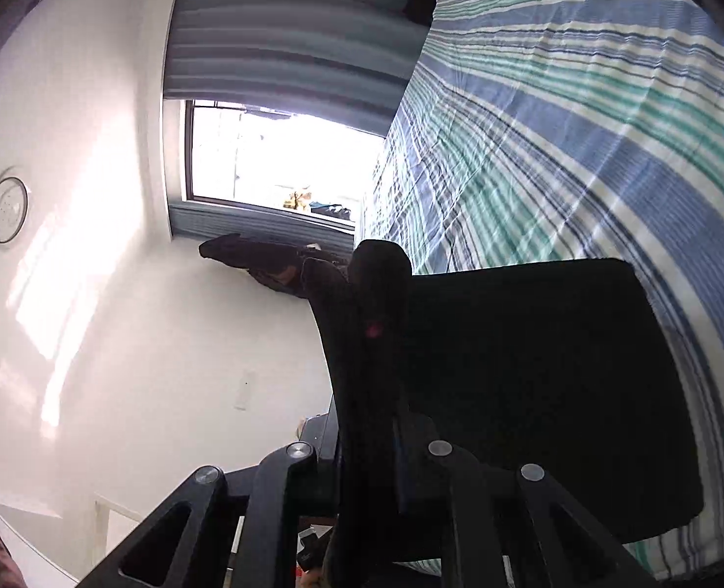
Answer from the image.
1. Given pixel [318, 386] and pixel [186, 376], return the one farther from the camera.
Pixel [318, 386]
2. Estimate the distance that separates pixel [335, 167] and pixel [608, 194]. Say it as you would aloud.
Three hundred twenty-eight centimetres
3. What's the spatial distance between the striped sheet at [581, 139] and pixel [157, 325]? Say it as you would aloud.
Two hundred seventy-seven centimetres
